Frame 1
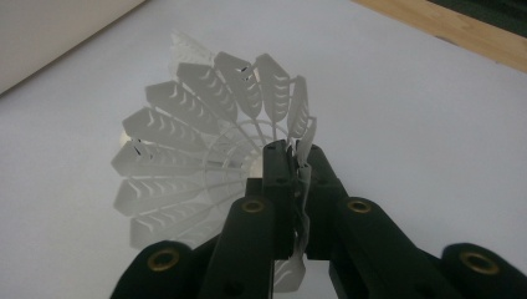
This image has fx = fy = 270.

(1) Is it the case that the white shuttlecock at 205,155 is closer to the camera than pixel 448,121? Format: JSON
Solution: {"result": true}
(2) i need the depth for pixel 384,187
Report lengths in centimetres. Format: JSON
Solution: {"result_cm": 21.3}
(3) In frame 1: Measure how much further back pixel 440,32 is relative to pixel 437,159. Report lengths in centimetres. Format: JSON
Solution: {"result_cm": 10.5}
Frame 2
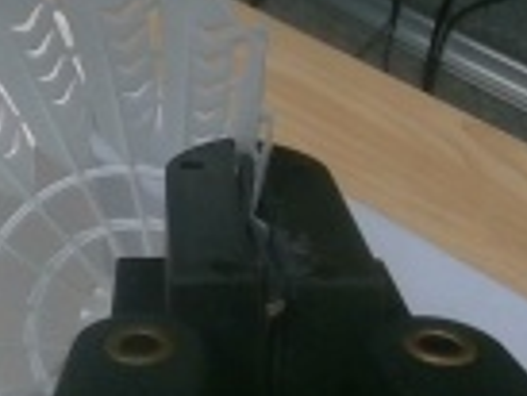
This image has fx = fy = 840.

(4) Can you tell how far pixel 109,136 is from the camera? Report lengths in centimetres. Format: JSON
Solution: {"result_cm": 16.6}
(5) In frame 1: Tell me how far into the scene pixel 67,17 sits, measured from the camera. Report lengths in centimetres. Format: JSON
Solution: {"result_cm": 22.8}
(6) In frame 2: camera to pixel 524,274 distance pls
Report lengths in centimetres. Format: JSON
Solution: {"result_cm": 40.5}
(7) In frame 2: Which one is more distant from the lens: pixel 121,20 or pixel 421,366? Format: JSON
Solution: {"result": "pixel 121,20"}
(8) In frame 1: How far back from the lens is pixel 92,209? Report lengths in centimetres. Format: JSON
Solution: {"result_cm": 19.0}
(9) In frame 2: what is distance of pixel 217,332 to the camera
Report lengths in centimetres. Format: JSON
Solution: {"result_cm": 7.9}
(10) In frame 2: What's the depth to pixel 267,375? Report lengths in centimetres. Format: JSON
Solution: {"result_cm": 8.0}
